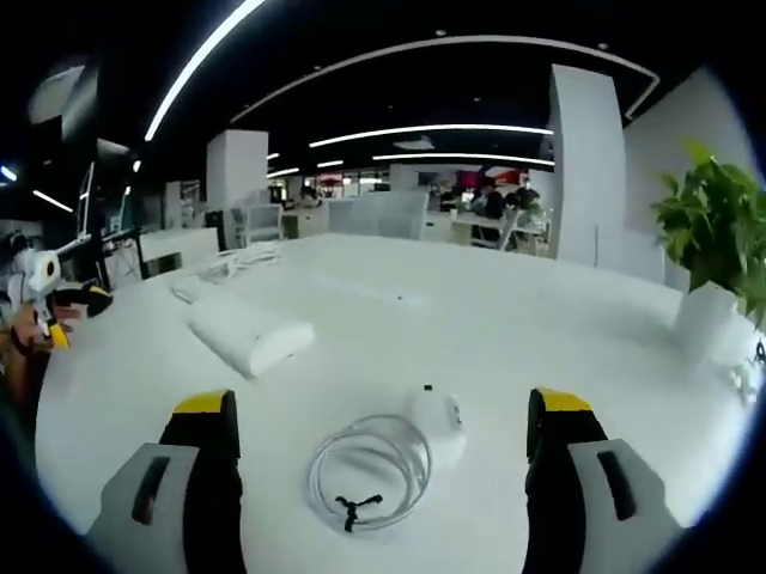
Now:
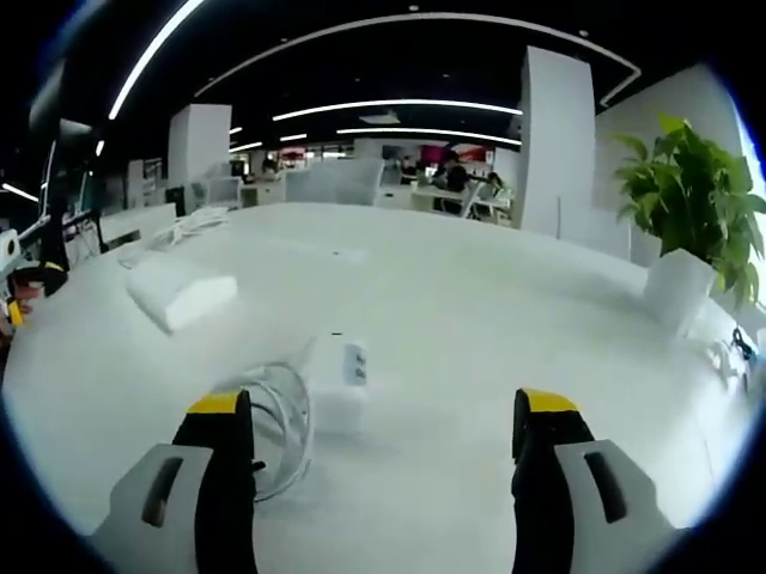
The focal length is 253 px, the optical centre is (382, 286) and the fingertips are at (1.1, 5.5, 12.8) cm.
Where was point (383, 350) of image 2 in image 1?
[466, 397]
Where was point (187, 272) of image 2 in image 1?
[256, 315]
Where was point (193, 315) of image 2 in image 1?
[274, 362]
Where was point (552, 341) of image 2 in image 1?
[597, 377]
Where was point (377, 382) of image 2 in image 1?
[469, 426]
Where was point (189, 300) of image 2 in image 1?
[270, 349]
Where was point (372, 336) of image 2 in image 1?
[453, 383]
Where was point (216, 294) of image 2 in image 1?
[295, 343]
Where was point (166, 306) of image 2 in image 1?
[249, 355]
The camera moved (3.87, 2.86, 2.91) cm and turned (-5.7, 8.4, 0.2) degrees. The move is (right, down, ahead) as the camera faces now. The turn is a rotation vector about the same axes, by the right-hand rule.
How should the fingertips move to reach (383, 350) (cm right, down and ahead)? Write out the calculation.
Match in image 1: (466, 397)
Lens distortion: too large to triangulate
Depth ~ 18.5 cm
Right of the camera = (x - centre x) * depth / focal length = (383 - 382) * 18.5 / 253 = 0.1 cm
Down from the camera = (y - centre y) * depth / focal length = (350 - 286) * 18.5 / 253 = 4.7 cm
From the fingertips = (right, down, depth) - fingertips = (0.1, 4.7, 18.5) - (1.1, 5.5, 12.8) = (-1.0, -0.8, 5.7) cm
If I closed now, would that point be between the fingertips? no
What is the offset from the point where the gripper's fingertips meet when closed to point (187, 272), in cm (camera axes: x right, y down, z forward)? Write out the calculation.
Match in image 1: (256, 315)
Lens distortion: too large to triangulate
Depth ~ 22.9 cm
Right of the camera ~ -22.6 cm
Down from the camera ~ -1.7 cm
From the fingertips = (right, down, depth) - fingertips = (-22.6, -1.7, 22.9) - (1.1, 5.5, 12.8) = (-23.7, -7.2, 10.1) cm
If I closed now, would that point be between the fingertips? no
